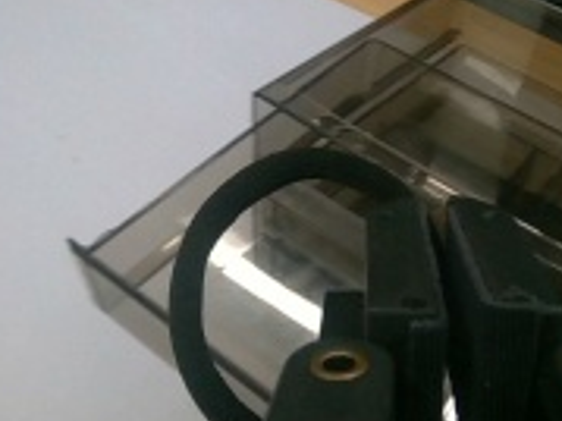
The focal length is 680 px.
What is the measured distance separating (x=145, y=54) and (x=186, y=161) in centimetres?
9.2

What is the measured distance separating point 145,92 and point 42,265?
4.75 inches

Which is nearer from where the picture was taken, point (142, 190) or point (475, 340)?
point (475, 340)

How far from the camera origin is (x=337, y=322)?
8.9 centimetres

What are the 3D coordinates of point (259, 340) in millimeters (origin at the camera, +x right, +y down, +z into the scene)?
(-8, 51, 270)

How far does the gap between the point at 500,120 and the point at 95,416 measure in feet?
0.657

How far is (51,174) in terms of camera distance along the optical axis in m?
0.334

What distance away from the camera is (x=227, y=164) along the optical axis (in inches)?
8.32

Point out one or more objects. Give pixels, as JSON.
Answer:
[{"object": "black rubber ring", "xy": [205, 240]}]

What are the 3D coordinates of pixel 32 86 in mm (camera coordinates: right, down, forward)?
(-130, -66, 379)

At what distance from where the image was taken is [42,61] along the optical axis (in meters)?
0.394

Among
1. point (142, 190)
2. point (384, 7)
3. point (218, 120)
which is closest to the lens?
point (142, 190)

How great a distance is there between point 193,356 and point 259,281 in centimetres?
16.7

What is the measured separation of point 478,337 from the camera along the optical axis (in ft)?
0.238

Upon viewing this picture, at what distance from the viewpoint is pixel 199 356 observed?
0.402 ft

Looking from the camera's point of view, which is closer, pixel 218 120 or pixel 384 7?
pixel 218 120

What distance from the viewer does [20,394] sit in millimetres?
258

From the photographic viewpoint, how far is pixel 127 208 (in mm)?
319
